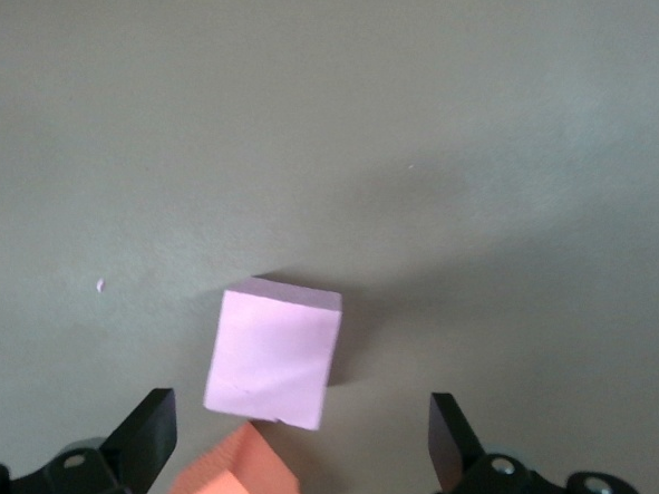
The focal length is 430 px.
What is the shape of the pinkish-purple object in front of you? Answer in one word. Cube
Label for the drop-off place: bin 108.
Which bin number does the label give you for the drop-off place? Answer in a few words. Bin 108
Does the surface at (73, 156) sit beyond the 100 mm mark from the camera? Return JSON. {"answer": true}
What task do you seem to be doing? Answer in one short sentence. You seem to be reaching down to pick up a block.
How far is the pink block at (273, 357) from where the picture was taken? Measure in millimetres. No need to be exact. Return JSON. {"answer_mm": 219}
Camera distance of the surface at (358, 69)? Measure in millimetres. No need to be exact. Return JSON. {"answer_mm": 271}
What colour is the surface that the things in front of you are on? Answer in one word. Grey
